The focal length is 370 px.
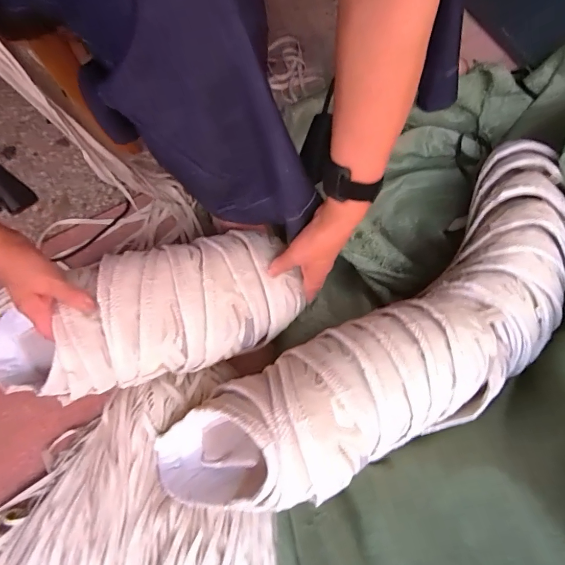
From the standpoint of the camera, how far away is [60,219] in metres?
0.69

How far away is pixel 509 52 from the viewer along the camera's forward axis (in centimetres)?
67.8

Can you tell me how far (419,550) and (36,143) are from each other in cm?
88.0

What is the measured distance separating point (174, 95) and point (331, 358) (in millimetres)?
249

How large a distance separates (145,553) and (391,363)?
1.140 feet

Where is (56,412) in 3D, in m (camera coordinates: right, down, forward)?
(-0.324, 0.190, 0.583)

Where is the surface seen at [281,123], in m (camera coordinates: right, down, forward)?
(0.001, -0.115, 0.272)

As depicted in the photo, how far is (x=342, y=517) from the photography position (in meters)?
0.39

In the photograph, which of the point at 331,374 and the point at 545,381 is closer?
the point at 331,374

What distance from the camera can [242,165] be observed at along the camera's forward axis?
1.049 ft

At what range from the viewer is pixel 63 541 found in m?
0.45

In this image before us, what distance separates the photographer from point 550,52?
596 millimetres

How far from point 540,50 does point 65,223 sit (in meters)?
0.88

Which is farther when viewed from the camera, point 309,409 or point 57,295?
point 57,295

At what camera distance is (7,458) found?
1.858ft

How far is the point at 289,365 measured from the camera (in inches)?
14.69

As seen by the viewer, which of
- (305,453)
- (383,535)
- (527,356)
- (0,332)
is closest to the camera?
(305,453)

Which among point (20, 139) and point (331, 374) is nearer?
point (331, 374)

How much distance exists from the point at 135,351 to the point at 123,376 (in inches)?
1.67

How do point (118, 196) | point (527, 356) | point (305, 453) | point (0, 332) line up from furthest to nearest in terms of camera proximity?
point (118, 196)
point (0, 332)
point (527, 356)
point (305, 453)

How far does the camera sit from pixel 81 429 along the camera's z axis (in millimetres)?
551

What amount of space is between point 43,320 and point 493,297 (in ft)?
1.60

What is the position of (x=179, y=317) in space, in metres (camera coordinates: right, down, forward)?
(-0.109, 0.038, 0.422)
